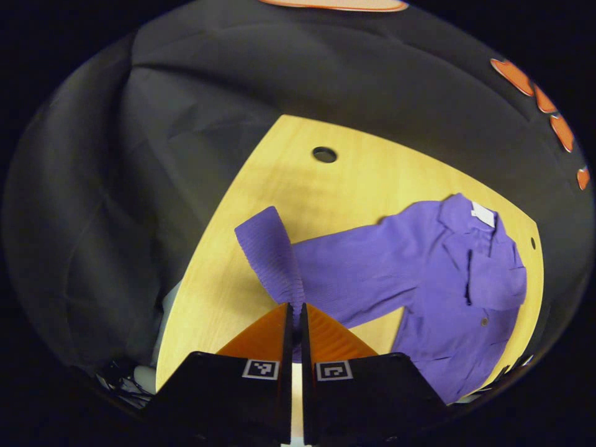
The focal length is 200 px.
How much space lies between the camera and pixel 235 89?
413mm

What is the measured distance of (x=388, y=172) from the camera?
1.349ft

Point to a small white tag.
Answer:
(483, 215)

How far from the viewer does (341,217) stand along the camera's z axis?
34.3 centimetres

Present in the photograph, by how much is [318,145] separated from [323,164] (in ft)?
0.24

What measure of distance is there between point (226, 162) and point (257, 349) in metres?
0.69

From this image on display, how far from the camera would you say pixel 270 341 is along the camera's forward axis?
0.09m

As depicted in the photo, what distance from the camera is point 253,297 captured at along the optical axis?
10.40 inches

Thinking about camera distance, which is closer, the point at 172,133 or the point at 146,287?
the point at 172,133

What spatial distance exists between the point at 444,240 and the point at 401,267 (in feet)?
0.43

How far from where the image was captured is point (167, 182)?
0.61 m

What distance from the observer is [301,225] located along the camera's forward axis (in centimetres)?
33.1

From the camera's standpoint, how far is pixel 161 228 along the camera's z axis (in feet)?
2.28

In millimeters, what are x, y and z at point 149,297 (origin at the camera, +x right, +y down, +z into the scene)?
(-658, 366, 638)

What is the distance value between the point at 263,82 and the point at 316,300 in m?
0.55

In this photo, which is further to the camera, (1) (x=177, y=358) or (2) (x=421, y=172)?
(2) (x=421, y=172)

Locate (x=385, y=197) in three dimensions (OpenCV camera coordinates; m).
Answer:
(0.177, -0.060, 0.373)

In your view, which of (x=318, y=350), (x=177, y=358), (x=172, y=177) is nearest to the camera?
(x=318, y=350)
